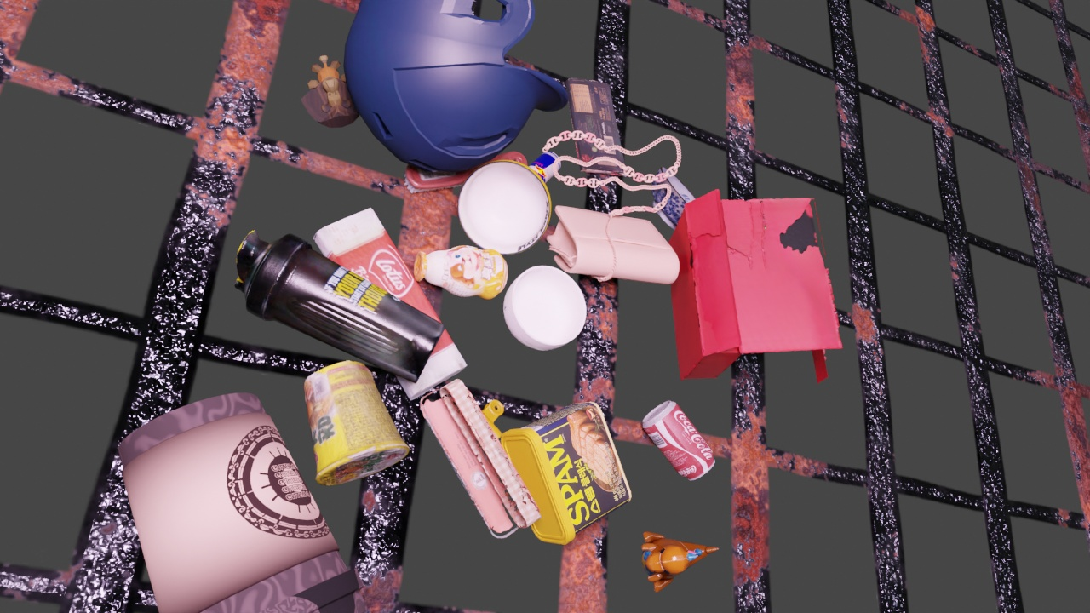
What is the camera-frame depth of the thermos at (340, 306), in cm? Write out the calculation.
Edge pixels: (236, 256), (431, 353)
Actual size parallel to the image plane ≈ 23.2 cm
Size in pixels = √((431 - 236)² + (353 - 256)²) = 218 px
Focal length ≈ 780 px
Depth = focal length · actual size / size in pixels = 780 · 23.2 / 218 = 83.0 cm
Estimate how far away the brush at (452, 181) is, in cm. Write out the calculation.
Edge pixels: (405, 181), (526, 162)
Actual size parallel to the image plane ≈ 16.1 cm
Size in pixels = √((526 - 405)² + (181 - 162)²) = 122 px
Depth = focal length · actual size / size in pixels = 780 · 16.1 / 122 = 102.9 cm
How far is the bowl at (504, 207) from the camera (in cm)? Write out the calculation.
Edge pixels: (457, 207), (551, 207)
Actual size parallel to the image plane ≈ 12.0 cm
Size in pixels = 551 - 457 = 94 px
Depth = focal length · actual size / size in pixels = 780 · 12.0 / 94 = 99.6 cm
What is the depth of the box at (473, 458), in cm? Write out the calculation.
Edge pixels: (439, 387), (519, 528)
Actual size parallel to the image plane ≈ 18.2 cm
Size in pixels = √((519 - 439)² + (528 - 387)²) = 162 px
Depth = focal length · actual size / size in pixels = 780 · 18.2 / 162 = 87.6 cm
